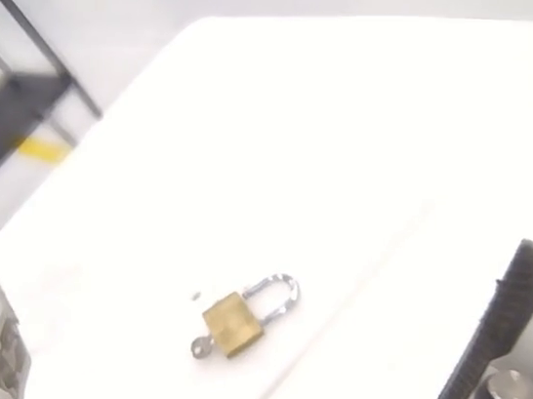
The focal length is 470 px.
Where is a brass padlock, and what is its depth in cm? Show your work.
Location: (234, 329)
Opposite edges: (191, 350), (296, 283)
Span in pixels = √((296 − 191)² + (350 − 283)²) = 125 px
Actual span ≈ 9.8 cm
Distance from the camera = focal length × actual span / span in pixels = 470 × 9.8 / 125 = 36.8 cm
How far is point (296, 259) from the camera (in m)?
0.38
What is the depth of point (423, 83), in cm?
44.0
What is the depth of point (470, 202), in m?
0.35
